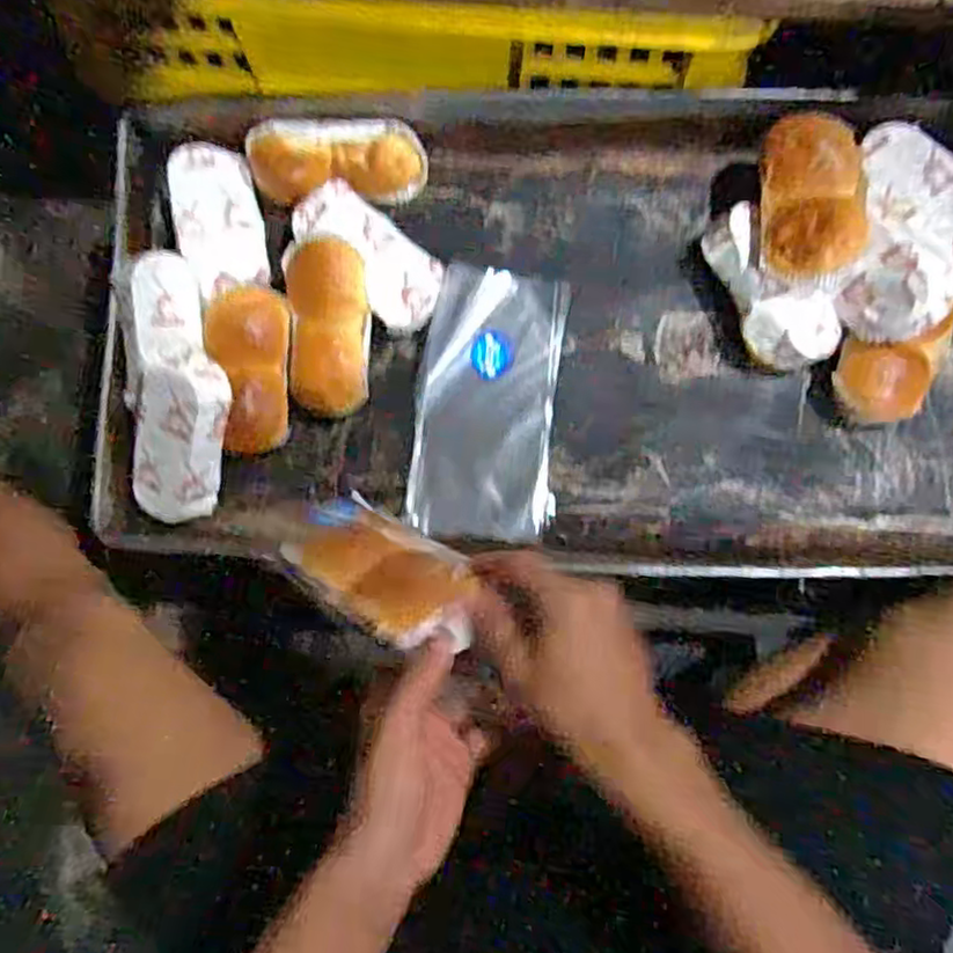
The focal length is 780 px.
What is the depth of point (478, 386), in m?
0.636
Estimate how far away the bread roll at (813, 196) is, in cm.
59.7
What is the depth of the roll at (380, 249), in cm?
64.9
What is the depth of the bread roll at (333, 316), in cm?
62.2
